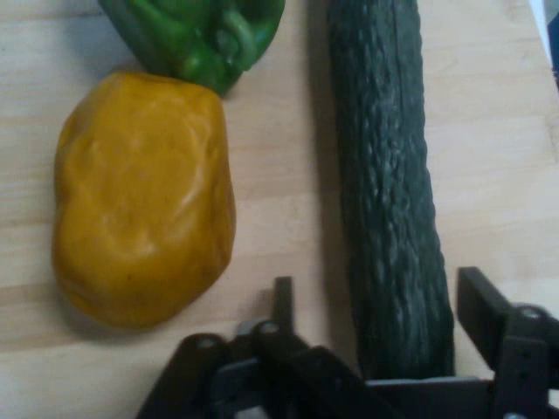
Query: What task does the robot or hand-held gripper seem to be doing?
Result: Picking up vegetables
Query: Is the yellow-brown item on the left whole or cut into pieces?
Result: It is whole.
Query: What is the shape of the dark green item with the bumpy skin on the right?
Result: Long and cylindrical
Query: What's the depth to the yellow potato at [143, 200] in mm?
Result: 160 mm
